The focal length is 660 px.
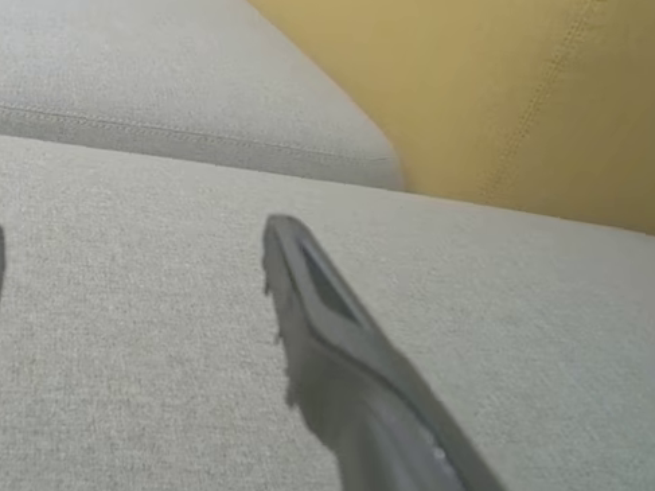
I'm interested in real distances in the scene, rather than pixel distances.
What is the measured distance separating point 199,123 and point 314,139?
12.9cm

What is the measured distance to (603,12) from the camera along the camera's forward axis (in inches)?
27.18

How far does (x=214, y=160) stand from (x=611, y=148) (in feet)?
1.338

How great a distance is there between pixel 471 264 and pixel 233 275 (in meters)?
0.181

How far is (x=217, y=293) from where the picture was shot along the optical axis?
339 millimetres

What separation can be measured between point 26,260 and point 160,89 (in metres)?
0.388

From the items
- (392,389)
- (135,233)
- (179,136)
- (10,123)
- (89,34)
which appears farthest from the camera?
(89,34)

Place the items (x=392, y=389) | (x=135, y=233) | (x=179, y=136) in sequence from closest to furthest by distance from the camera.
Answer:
1. (x=392, y=389)
2. (x=135, y=233)
3. (x=179, y=136)

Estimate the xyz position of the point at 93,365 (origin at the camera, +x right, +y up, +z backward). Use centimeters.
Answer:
(-9.6, -5.2, -26.8)

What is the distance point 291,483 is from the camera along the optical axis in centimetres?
26.4

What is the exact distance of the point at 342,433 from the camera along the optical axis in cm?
8.4

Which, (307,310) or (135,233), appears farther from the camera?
(135,233)

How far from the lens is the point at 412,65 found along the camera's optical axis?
0.866m

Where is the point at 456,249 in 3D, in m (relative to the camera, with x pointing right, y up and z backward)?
(0.083, -0.002, -0.492)

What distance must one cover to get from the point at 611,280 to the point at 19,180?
0.418 meters

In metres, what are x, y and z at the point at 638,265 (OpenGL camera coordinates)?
(0.234, -0.013, -0.601)

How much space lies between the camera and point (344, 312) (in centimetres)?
9.0

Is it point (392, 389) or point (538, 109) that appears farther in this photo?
point (538, 109)

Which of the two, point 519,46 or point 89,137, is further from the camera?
point 519,46

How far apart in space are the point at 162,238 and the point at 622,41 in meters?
0.530

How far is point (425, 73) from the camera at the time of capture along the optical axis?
0.842 m

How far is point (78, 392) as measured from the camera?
253 millimetres

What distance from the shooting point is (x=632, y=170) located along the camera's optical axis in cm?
79.9
